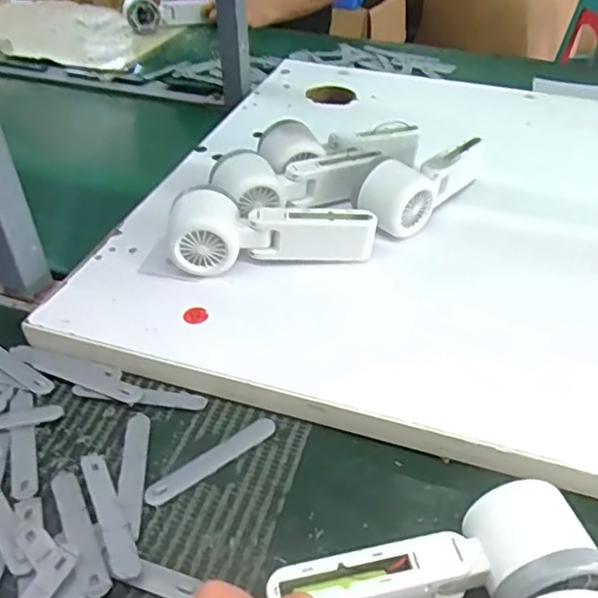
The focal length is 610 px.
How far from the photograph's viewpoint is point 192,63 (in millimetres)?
986

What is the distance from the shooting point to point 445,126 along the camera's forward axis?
0.728 m

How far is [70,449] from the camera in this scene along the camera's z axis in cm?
41.0

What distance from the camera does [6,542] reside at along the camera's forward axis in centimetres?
34.9

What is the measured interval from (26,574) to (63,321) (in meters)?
0.189

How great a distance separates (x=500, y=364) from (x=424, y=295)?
85mm

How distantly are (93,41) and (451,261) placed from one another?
0.876m

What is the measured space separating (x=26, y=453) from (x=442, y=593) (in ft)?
0.895

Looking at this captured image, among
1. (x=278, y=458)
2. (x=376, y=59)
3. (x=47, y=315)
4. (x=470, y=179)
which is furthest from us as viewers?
(x=376, y=59)

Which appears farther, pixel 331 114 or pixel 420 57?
pixel 420 57

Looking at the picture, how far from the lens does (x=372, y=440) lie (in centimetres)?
41.5

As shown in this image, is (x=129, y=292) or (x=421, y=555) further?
(x=129, y=292)

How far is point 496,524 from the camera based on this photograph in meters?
0.325

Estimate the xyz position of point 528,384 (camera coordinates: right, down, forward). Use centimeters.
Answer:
(19.0, 7.1, 50.7)

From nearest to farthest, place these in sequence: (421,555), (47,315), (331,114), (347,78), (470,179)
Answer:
1. (421,555)
2. (47,315)
3. (470,179)
4. (331,114)
5. (347,78)

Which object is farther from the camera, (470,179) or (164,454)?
(470,179)

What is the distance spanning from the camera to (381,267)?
52.4 centimetres

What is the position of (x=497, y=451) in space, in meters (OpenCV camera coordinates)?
(0.125, 0.096, 0.385)

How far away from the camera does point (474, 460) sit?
1.288 feet

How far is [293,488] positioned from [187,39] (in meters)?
0.925

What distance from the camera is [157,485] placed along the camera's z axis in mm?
385

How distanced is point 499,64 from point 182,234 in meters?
0.757

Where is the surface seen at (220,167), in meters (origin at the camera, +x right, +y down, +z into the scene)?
(-0.070, -0.117, 0.545)
